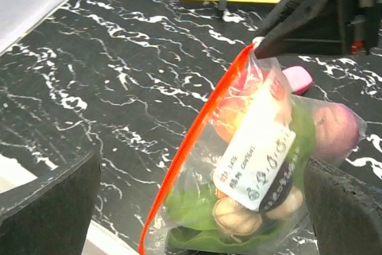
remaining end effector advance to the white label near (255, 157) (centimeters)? 9.5 centimeters.
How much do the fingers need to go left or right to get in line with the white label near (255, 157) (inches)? 1.9 inches to the right.
